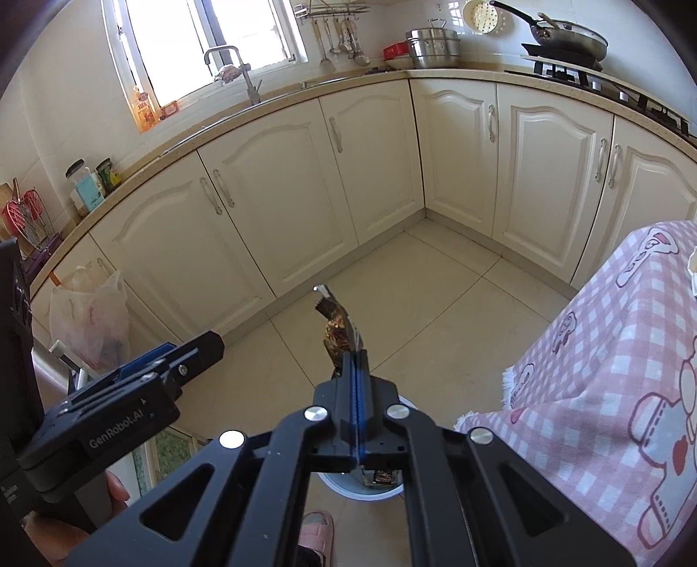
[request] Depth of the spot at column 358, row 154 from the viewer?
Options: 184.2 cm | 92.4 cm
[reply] 92.4 cm
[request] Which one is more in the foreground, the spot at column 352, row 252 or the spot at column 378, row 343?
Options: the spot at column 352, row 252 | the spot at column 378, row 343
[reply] the spot at column 378, row 343
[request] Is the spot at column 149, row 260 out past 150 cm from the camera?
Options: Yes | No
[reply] No
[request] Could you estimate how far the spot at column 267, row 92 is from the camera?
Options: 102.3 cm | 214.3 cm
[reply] 102.3 cm
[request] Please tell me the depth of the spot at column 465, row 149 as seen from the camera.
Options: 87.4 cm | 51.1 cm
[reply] 87.4 cm
